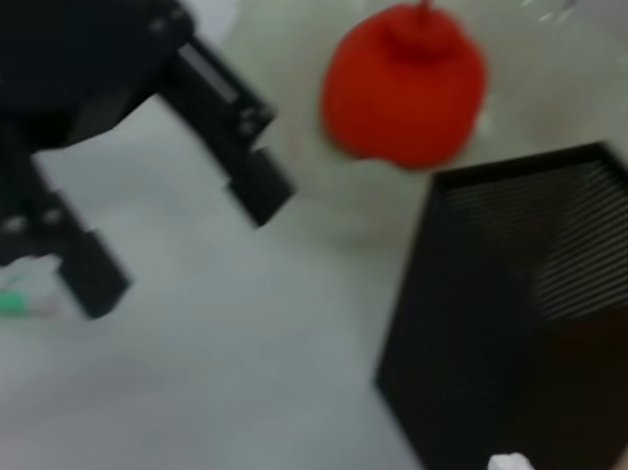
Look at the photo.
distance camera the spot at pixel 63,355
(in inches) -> I'd estimate 14.5 inches.
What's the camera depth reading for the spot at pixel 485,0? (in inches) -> The camera is 21.1 inches from the spot at pixel 485,0.
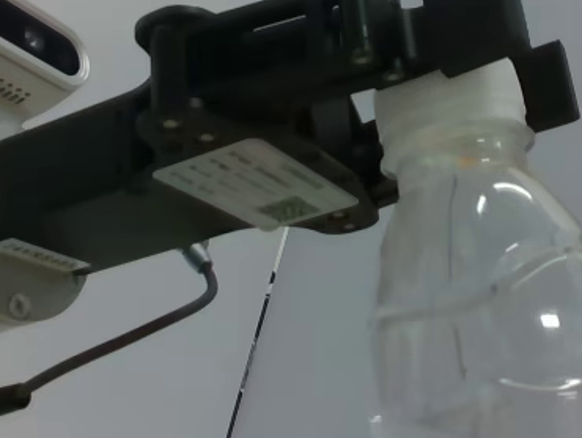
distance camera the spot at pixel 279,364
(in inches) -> I'd estimate 34.6 inches.
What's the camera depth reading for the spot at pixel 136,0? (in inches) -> The camera is 33.3 inches from the spot at pixel 136,0.
